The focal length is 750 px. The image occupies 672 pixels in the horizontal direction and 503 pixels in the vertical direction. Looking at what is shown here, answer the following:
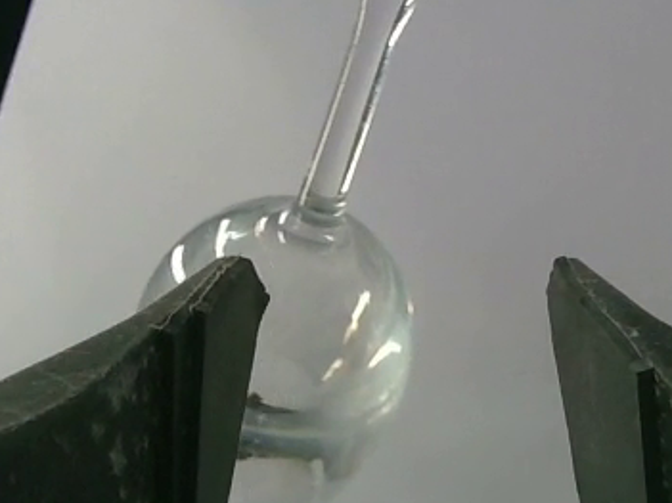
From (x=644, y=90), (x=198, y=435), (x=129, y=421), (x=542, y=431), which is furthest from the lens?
(x=542, y=431)

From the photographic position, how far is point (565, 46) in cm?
60.3

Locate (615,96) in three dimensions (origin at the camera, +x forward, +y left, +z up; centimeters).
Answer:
(60.0, -23.5, 13.0)

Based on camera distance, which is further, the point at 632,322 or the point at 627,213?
the point at 627,213

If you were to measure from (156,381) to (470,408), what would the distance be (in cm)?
57.6

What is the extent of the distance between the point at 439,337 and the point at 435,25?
0.27 meters

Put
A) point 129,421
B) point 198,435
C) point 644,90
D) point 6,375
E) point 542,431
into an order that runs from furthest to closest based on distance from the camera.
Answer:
point 6,375
point 542,431
point 644,90
point 198,435
point 129,421

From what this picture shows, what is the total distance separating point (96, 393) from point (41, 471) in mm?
15

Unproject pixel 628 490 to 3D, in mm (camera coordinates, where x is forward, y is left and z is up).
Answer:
(92, -36, -30)

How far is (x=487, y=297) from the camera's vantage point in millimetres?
636

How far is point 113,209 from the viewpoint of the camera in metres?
0.69

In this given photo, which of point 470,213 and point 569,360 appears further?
point 470,213

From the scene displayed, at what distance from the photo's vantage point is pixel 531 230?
624 millimetres

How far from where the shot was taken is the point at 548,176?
617mm

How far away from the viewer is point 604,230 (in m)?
0.61

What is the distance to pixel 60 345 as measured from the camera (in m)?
0.71

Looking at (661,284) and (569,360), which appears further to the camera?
(661,284)

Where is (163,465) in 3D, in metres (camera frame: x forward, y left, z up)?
(0.105, 0.022, -0.028)

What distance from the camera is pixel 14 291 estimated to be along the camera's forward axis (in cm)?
71.3

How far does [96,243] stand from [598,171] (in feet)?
1.45

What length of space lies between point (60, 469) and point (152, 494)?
1.03 inches

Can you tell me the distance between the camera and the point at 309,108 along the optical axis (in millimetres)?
647

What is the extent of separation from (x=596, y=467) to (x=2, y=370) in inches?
27.62
